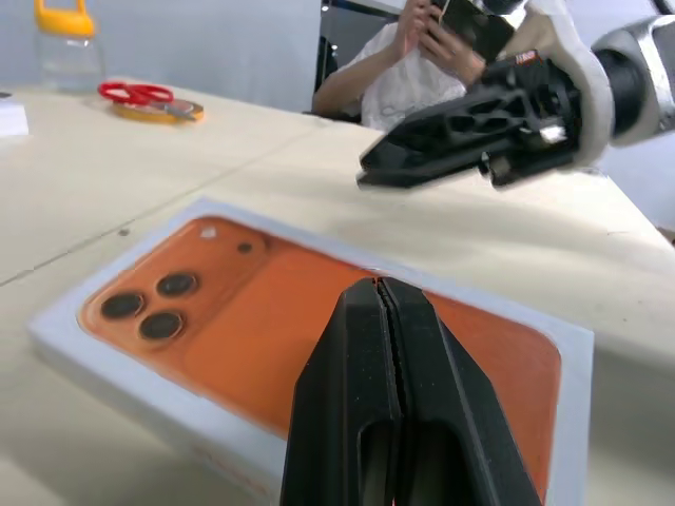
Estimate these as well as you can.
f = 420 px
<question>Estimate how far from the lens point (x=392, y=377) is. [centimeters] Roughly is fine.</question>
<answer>6 cm</answer>
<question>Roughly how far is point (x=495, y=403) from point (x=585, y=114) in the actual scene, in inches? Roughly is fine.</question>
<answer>7 in</answer>
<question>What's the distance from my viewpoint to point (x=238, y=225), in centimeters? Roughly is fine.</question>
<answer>21 cm</answer>
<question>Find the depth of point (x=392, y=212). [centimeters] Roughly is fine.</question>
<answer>34 cm</answer>
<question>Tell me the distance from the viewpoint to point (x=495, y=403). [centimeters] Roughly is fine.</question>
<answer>6 cm</answer>
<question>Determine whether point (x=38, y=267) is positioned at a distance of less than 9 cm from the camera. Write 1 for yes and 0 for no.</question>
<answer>0</answer>
